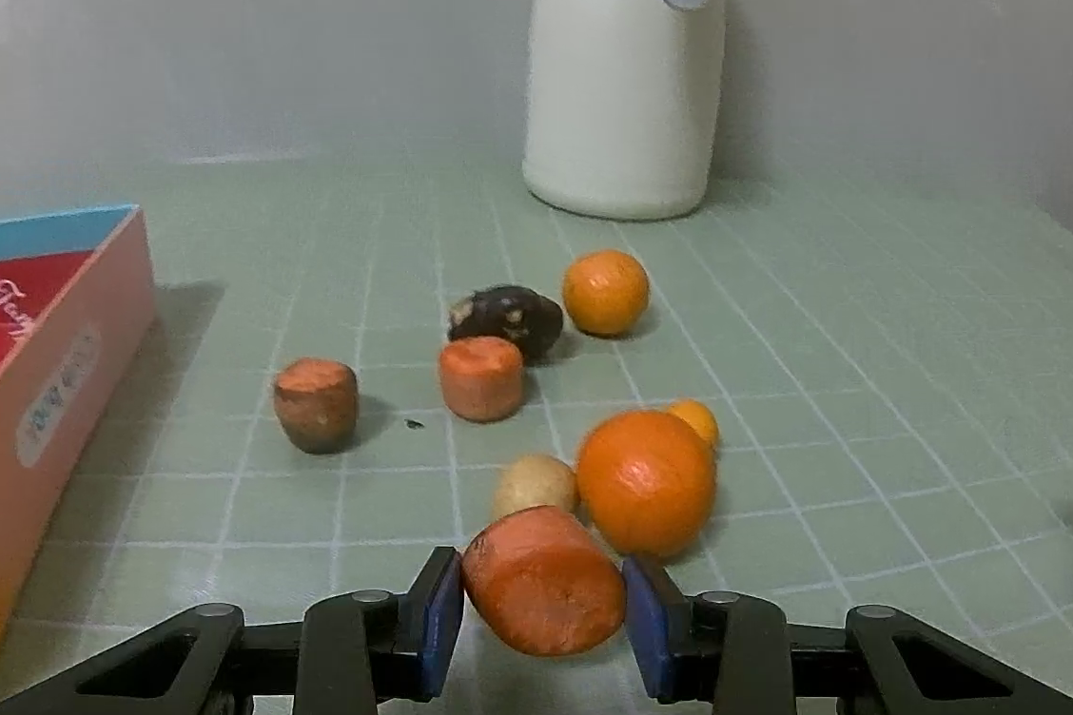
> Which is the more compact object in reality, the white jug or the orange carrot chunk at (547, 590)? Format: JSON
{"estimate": "orange carrot chunk"}
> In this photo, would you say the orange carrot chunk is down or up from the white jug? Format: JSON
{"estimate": "down"}
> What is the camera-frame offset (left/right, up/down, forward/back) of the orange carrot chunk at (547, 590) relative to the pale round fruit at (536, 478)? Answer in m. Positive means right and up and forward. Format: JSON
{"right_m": 0.002, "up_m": -0.013, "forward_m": -0.068}
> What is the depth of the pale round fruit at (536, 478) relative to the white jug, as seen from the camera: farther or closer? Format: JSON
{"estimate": "closer"}
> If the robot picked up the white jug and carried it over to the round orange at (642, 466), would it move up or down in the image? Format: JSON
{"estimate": "down"}
